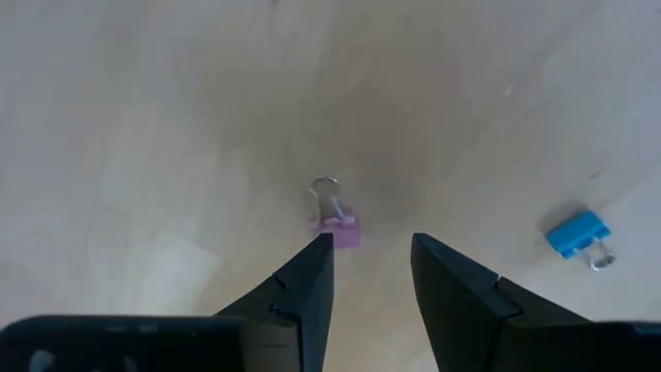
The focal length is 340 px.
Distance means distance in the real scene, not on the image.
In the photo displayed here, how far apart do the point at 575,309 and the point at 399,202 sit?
0.087 meters

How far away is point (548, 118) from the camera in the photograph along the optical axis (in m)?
0.094

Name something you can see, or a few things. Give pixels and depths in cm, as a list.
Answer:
- small pink binder clip (337, 223): 11.3 cm
- blue binder clip (575, 233): 10.7 cm

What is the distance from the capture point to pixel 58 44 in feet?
0.289

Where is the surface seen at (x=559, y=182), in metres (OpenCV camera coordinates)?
(0.070, -0.002, 0.103)

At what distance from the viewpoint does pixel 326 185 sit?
0.106m

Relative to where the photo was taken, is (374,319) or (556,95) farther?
(374,319)

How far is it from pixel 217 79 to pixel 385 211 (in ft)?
0.212

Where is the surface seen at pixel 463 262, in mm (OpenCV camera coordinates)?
(31, 18, 79)

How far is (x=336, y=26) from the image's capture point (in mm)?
85

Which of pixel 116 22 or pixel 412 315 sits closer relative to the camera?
pixel 116 22

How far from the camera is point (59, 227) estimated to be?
117 mm

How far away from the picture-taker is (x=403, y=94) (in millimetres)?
92

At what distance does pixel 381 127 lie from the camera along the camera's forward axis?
0.097 meters

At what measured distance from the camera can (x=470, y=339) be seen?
0.211 feet

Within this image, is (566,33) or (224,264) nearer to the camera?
(566,33)

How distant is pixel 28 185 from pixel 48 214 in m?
0.011
